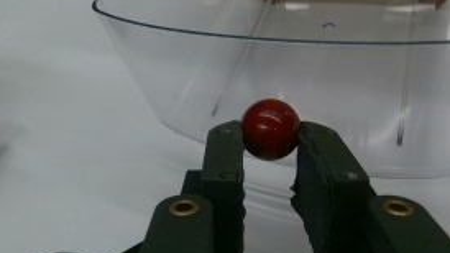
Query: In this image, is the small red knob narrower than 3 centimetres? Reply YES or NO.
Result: YES
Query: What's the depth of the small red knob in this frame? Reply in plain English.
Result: Roughly 9 centimetres.
